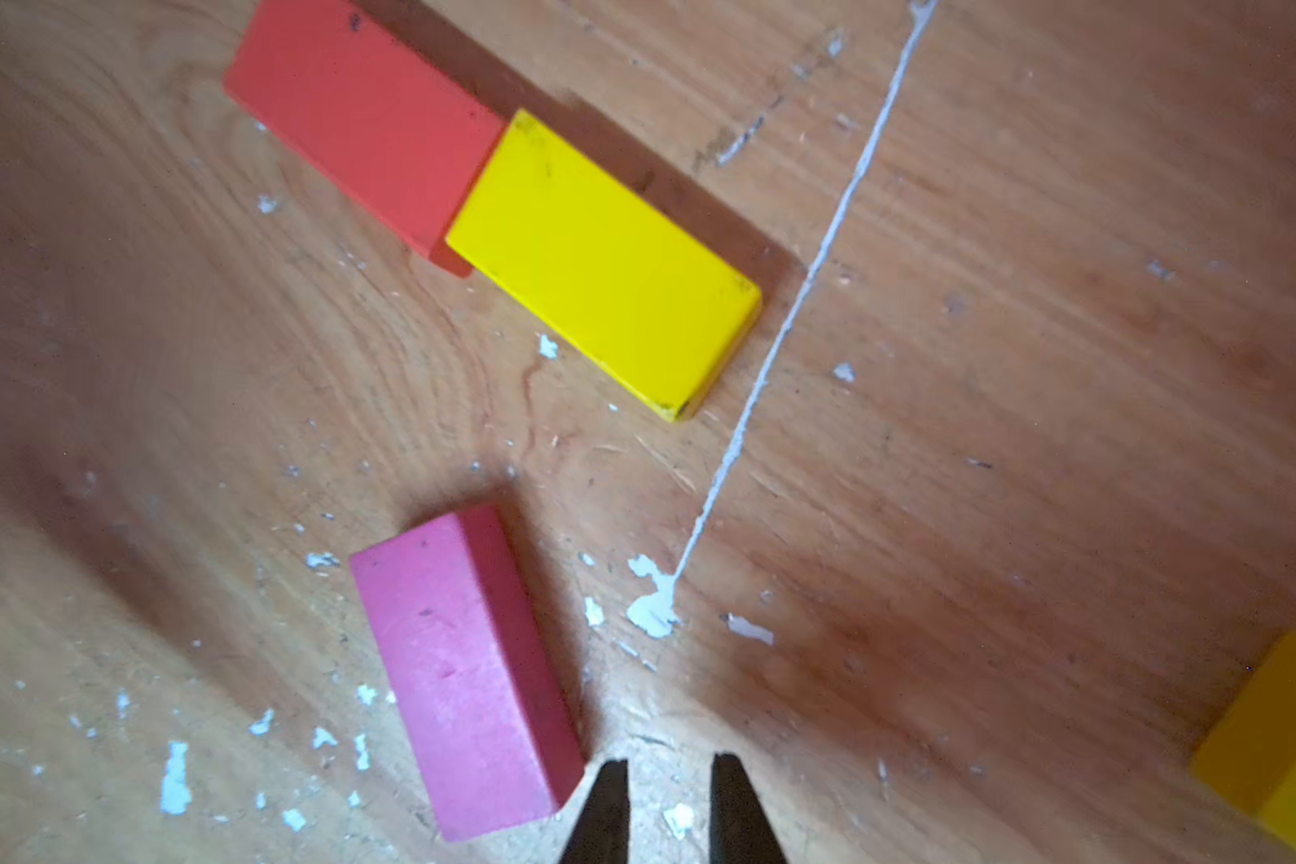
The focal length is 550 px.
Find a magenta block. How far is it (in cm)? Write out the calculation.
Position in the image: (446, 602)
Edge pixels: (420, 526), (521, 823)
Size in pixels = √((521 − 420)² + (823 − 526)²) = 314 px
Real size ≈ 6.1 cm
Distance = focal length × real size ÷ size in pixels = 550 × 6.1 ÷ 314 = 10.7 cm
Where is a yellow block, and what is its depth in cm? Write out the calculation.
Position in the image: (631, 290)
Edge pixels: (480, 176), (725, 362)
Size in pixels = √((725 − 480)² + (362 − 176)²) = 308 px
Real size ≈ 6.1 cm
Distance = focal length × real size ÷ size in pixels = 550 × 6.1 ÷ 308 = 10.9 cm
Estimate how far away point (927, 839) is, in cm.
11.2
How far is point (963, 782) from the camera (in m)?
0.110
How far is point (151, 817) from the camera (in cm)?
15.4
